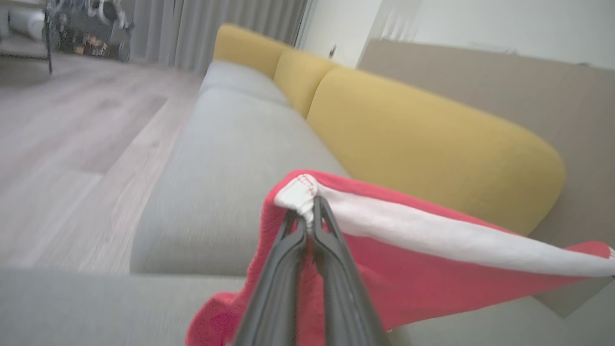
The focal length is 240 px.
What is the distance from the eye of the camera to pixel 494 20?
3.439 feet

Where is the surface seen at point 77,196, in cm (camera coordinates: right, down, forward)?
(-78.4, 4.5, 77.0)

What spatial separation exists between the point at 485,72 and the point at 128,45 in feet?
10.239

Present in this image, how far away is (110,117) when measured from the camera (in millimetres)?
1296

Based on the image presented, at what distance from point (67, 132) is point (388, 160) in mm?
1407

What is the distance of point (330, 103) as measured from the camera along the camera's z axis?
1164 millimetres

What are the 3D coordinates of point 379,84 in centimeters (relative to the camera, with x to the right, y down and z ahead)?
(28.1, -38.5, 91.1)

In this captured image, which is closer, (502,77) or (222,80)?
(502,77)

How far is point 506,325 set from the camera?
391mm

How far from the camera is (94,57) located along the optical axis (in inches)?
84.53

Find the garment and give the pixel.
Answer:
(409, 268)

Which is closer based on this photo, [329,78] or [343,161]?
[343,161]

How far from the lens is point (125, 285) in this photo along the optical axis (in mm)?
261

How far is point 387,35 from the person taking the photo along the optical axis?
4.933ft

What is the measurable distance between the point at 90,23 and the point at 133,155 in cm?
212.9

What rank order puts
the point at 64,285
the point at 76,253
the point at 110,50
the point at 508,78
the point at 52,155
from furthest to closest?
the point at 110,50 > the point at 52,155 > the point at 508,78 > the point at 76,253 > the point at 64,285

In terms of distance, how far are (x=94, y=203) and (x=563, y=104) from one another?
1452mm

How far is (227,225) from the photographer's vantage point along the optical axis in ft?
1.387
